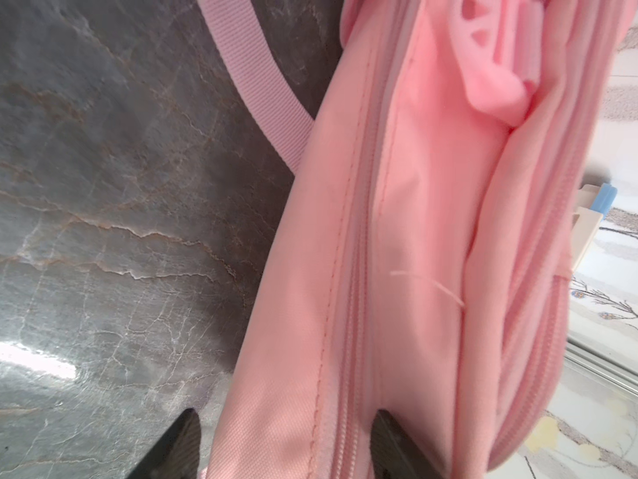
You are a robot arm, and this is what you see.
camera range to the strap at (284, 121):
175 mm
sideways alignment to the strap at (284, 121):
2 mm right
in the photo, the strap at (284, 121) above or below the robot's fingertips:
above
